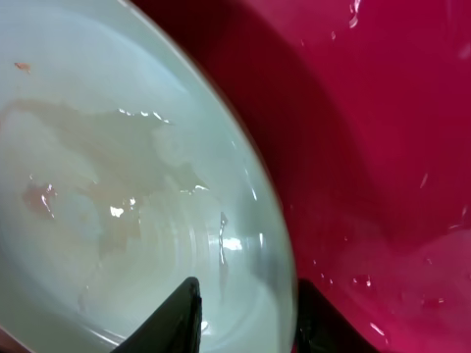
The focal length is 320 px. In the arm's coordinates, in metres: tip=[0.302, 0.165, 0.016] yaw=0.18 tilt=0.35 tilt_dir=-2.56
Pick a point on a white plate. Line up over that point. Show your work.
White plate: at (80, 111)
Where the gripper would land: (257, 267)
Gap right in the image ≈ -0.066 m
Gap up in the image ≈ 0.041 m
Image right, in the arm's axes = (cos(yaw), sin(yaw)) = (cos(0.18), sin(0.18)) = (0.984, 0.179)
Image up, in the arm's axes = (-sin(yaw), cos(yaw)) = (-0.179, 0.984)
Move = gap right · image right + gap up · image up = -0.066 · (0.984, 0.179) + 0.041 · (-0.179, 0.984) = (-0.072, 0.029) m
Goal = tip + move = (0.302, 0.165) + (-0.072, 0.029) = (0.230, 0.194) m
Length of the move = √((-0.072)² + 0.029²) = 0.078 m
Already lined up (within 0.02 m)? 0.078 ≥ 0.02, so no
